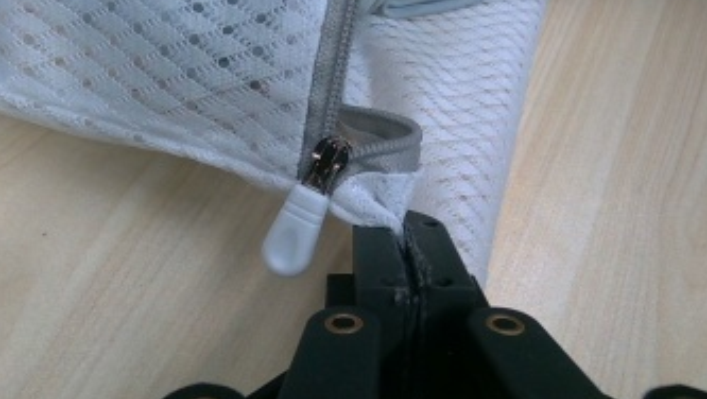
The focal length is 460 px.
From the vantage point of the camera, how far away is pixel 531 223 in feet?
0.465

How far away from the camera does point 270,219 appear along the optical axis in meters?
0.130

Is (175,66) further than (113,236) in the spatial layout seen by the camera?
No

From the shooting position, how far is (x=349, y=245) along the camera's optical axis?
116 mm

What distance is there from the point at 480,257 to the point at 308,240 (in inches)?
2.64

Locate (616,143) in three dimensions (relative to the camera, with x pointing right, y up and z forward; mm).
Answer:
(91, 19, 159)

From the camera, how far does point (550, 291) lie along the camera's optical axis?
134mm

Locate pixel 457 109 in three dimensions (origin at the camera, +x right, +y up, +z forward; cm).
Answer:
(3.3, 2.8, 14.7)

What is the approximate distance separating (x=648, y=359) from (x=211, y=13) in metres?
0.147

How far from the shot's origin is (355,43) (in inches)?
5.98

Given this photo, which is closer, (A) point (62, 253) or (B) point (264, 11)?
(B) point (264, 11)

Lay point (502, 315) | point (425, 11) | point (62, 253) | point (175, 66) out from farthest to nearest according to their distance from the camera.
point (425, 11) → point (62, 253) → point (175, 66) → point (502, 315)

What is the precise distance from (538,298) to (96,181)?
0.423 feet

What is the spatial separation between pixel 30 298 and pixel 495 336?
0.111 m

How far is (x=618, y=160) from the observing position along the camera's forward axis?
0.156 meters

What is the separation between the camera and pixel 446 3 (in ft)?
0.529

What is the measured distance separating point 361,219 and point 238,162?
1.00 inches

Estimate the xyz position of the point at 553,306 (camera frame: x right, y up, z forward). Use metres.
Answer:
(0.058, -0.031, 0.132)

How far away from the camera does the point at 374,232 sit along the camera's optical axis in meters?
0.090

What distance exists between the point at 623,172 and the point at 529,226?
0.042m

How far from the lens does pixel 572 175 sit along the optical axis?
0.495 feet

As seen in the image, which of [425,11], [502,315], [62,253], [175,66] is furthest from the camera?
[425,11]
